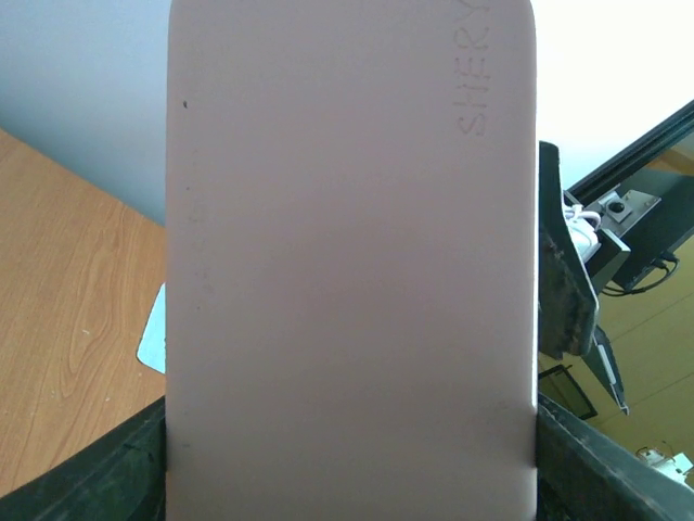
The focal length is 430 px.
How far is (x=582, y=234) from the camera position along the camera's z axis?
382mm

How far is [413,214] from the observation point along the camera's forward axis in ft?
0.243

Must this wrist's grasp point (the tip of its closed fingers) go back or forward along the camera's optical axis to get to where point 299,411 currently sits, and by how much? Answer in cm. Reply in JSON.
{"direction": "back", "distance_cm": 2.0}

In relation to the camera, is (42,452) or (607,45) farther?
(607,45)

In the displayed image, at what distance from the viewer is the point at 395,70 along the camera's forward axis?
74 mm

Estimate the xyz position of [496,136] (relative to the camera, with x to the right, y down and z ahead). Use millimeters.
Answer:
(27, -22, 76)

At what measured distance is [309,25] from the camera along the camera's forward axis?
7.4 cm

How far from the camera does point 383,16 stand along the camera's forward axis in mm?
74

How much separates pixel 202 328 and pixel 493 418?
2.15 inches

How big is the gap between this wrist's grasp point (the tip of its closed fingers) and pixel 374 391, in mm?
24

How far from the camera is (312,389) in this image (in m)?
0.075

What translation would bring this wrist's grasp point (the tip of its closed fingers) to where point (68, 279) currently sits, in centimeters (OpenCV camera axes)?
(-29.4, -1.6, 35.3)

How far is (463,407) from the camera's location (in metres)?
0.076

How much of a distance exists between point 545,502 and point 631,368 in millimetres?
3257

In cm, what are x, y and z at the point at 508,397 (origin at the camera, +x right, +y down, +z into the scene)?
(3.0, 2.4, 7.6)

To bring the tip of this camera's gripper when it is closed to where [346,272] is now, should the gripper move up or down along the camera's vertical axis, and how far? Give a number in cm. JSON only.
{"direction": "up", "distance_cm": 3.3}

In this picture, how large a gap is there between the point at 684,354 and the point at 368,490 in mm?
3293

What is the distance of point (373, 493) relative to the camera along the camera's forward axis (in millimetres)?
77

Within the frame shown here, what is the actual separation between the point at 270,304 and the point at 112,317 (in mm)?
459

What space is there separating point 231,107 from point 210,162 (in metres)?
0.010

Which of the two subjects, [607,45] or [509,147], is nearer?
[509,147]

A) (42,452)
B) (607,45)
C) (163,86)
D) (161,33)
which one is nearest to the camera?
(42,452)

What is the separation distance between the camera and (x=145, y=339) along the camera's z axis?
0.481 m

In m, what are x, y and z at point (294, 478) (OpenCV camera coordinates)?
(-0.009, 0.039, 0.076)

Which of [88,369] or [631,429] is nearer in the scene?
[88,369]

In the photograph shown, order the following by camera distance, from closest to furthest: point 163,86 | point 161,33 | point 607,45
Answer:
point 161,33
point 163,86
point 607,45

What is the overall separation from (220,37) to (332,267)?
0.146 ft
